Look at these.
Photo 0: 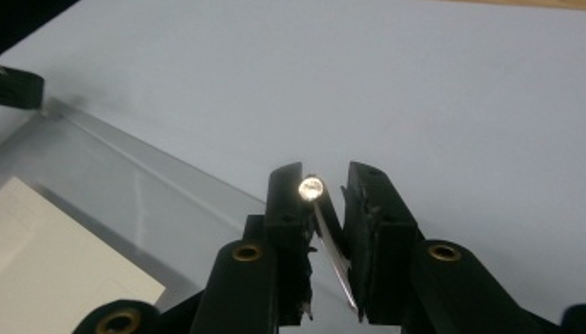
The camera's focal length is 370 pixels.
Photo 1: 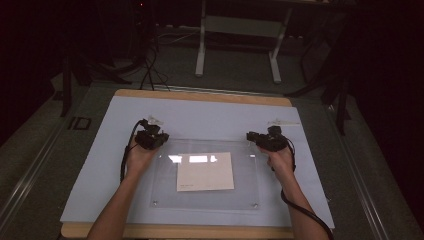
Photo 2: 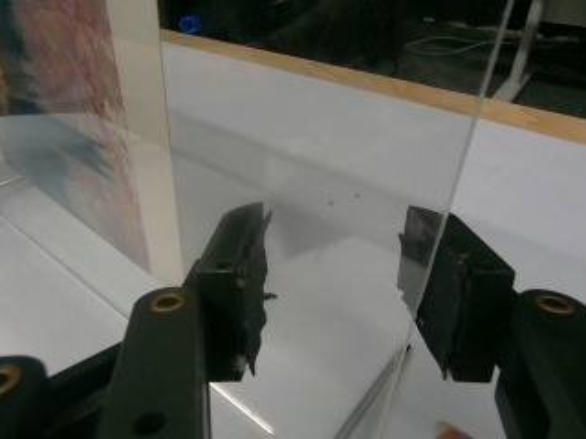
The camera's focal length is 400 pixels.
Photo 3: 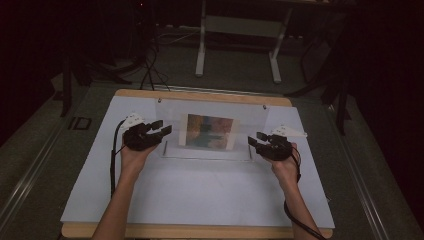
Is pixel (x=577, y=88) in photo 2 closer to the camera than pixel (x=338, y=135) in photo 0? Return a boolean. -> false
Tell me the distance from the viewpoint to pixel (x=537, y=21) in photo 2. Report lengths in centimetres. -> 135.8
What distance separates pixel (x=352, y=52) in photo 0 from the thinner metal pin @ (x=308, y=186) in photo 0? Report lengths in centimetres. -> 19.7
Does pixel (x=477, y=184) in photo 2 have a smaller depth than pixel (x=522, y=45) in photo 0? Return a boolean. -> false
